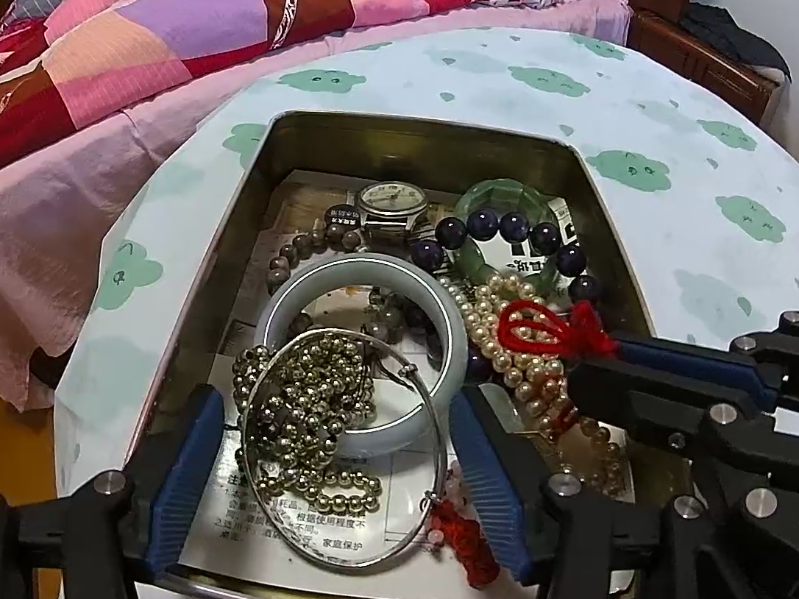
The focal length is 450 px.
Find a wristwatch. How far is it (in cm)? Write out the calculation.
Pixel: (388, 205)
Edges: (359, 211), (424, 211)
Span in pixels = 424 - 359 = 65 px
Physical span ≈ 2.9 cm
Distance from the camera = focal length × physical span / span in pixels = 450 × 2.9 / 65 = 20.1 cm
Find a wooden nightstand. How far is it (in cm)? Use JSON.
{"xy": [654, 36], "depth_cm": 101.8}
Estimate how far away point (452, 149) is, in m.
0.210
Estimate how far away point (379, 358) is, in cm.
16.4
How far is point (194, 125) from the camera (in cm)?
66.6
